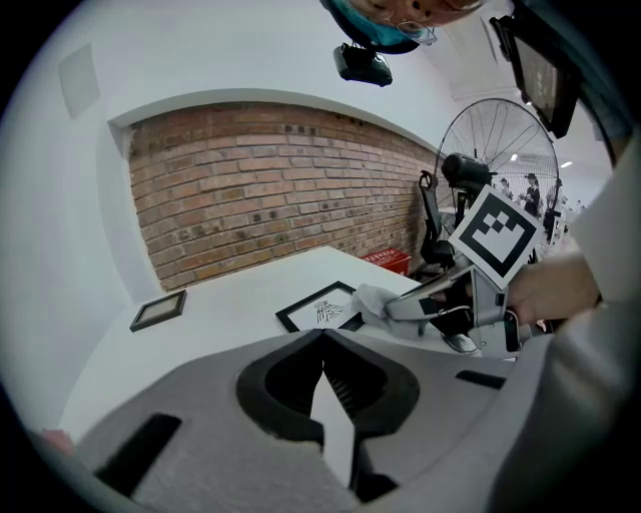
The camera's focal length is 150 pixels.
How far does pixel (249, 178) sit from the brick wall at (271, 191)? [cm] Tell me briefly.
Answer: Straight-line distance, the brick wall at (271, 191) to pixel (249, 178): 11.4 centimeters.
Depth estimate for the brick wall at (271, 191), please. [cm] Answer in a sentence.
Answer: The camera sees the brick wall at (271, 191) at a depth of 64.6 centimeters.
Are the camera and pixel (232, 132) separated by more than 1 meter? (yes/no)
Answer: no
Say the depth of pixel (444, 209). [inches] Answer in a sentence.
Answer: Seen from the camera, pixel (444, 209) lies at a depth of 61.5 inches.
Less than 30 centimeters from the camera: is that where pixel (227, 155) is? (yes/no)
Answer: no
